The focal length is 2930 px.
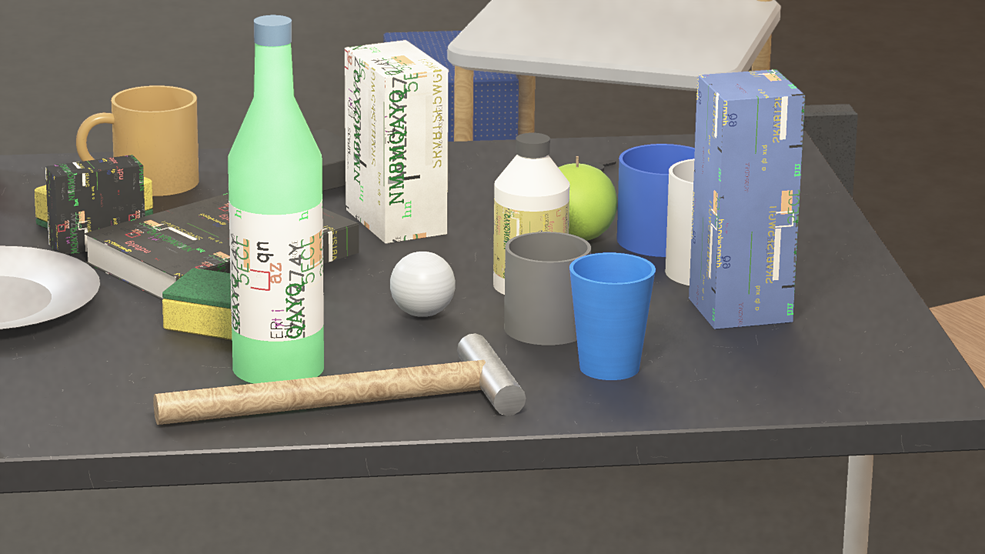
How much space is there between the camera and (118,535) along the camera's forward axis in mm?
3843

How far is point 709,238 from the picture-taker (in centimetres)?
251.9

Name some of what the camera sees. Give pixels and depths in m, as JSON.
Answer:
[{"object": "box", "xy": [746, 198], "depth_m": 2.487}]

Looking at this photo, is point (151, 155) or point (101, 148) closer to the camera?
point (151, 155)

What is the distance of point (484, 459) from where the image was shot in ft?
7.611

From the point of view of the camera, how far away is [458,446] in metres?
2.313

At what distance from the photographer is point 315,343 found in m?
2.410

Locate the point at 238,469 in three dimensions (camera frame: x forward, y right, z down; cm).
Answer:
(229.6, -20.0, 15.1)

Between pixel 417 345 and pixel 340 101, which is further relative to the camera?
pixel 340 101

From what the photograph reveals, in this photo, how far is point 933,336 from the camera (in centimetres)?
251.8

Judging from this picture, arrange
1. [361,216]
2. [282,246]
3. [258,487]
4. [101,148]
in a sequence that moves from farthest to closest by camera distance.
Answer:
[101,148], [258,487], [361,216], [282,246]

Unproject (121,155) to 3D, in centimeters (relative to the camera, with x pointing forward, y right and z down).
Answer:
(281.8, -35.8, -11.7)

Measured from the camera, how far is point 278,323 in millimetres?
2383

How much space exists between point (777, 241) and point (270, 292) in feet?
1.470

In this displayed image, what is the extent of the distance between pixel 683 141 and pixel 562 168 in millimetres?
317

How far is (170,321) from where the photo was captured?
2505 millimetres

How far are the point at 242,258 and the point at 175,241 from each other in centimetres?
26.6

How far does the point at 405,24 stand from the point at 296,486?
2.173 metres
